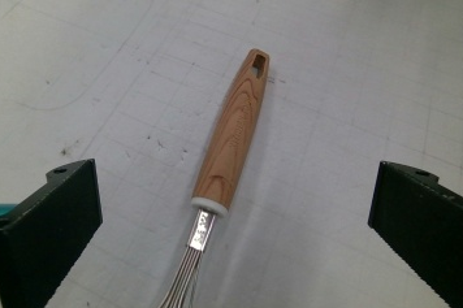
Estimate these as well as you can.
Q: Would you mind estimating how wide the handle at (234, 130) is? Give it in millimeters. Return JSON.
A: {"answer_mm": 21}
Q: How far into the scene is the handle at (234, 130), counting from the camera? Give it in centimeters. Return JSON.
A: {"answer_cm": 16.2}
